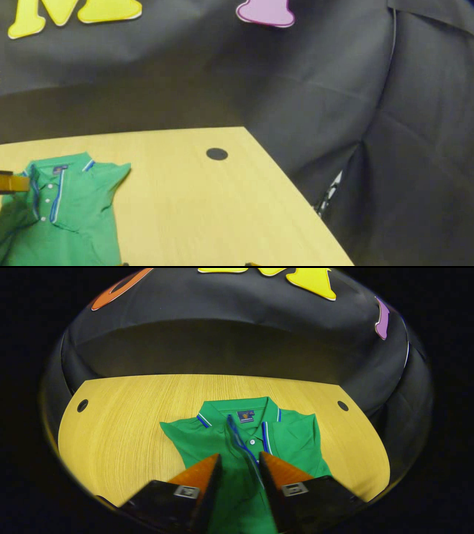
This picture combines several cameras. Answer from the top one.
Q: Out of the spot at pixel column 216, row 240 and the wooden table at pixel column 188, row 205, which one is the farther away?
A: wooden table at pixel column 188, row 205
Q: Out of the spot at pixel column 326, row 183 and the spot at pixel column 124, row 63, which one is the farther away?
A: spot at pixel column 326, row 183
Q: Out of the spot at pixel column 124, row 11 and the spot at pixel column 293, row 119, which one is the farther away?
A: spot at pixel column 293, row 119
Q: Out of the spot at pixel column 279, row 144 and the spot at pixel column 33, row 110, which one is the farther away?
A: spot at pixel column 279, row 144
Q: Distance of the spot at pixel column 33, row 110 relative to the wooden table at pixel column 188, row 205 (cm)?
A: 48.3
